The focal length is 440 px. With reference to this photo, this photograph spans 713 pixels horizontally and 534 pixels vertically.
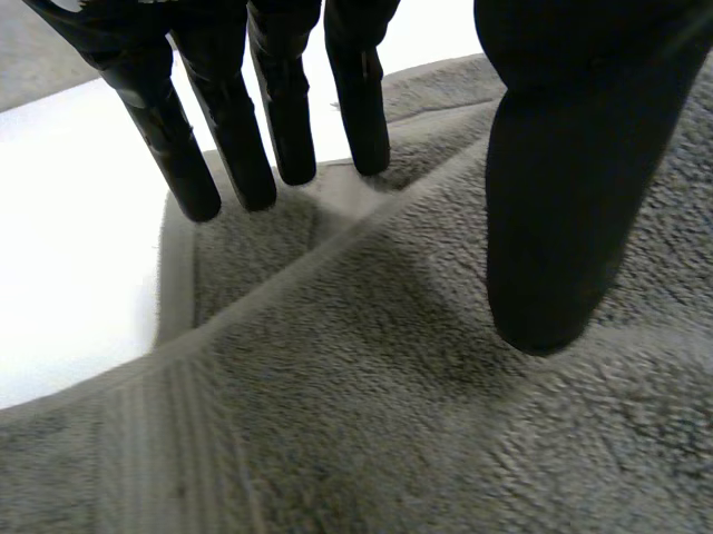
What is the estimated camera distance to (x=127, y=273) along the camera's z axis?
0.306 metres

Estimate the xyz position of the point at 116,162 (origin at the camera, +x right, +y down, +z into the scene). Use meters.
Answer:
(-0.221, -0.099, 0.398)

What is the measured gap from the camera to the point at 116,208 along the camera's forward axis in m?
0.353

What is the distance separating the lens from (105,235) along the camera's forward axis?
1.090 ft

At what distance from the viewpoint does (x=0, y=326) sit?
277mm

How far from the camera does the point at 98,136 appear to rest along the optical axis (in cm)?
43.1

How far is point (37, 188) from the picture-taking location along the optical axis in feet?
1.232

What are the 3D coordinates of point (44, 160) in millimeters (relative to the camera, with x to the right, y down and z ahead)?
(-294, -103, 406)

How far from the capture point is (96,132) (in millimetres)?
436

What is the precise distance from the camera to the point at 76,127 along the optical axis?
1.462 ft

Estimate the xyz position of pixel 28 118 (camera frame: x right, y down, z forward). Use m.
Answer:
(-0.355, -0.165, 0.467)

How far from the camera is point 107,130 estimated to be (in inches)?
17.22
